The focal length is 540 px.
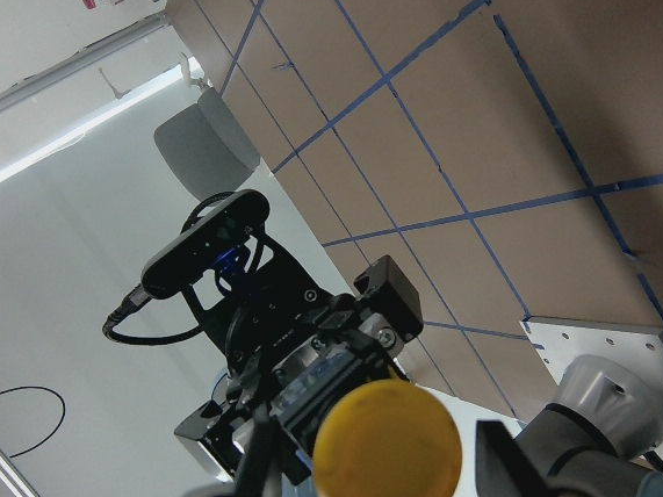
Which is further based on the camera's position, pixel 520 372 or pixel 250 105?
pixel 250 105

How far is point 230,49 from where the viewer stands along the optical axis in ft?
3.885

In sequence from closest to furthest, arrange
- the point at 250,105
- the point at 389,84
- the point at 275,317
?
the point at 275,317 < the point at 389,84 < the point at 250,105

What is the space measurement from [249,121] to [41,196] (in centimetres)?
131.4

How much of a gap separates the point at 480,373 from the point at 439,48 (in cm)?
72.8

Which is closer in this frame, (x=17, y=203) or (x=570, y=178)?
(x=570, y=178)

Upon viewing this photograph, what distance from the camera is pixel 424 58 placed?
69.1 centimetres

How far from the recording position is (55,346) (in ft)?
7.295

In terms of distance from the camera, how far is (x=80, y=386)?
7.381ft

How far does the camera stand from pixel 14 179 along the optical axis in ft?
7.192

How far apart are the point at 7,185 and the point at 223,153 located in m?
0.879

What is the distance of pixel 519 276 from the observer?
80.9 cm

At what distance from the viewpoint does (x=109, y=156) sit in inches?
91.15

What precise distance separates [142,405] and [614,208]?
219.2 centimetres

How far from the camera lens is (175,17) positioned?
1.341m

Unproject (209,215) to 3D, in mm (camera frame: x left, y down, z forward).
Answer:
(72, -20, 321)

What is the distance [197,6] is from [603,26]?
0.941 m

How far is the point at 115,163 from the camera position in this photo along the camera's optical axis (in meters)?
2.321

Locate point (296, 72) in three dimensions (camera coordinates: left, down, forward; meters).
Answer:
(0.064, -0.322, 0.995)

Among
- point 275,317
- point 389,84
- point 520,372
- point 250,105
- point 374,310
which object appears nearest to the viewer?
point 374,310

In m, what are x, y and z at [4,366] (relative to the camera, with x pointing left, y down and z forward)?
(1.311, 0.472, 2.161)

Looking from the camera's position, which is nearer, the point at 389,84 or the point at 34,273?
the point at 389,84

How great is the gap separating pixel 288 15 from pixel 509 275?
55.5 cm
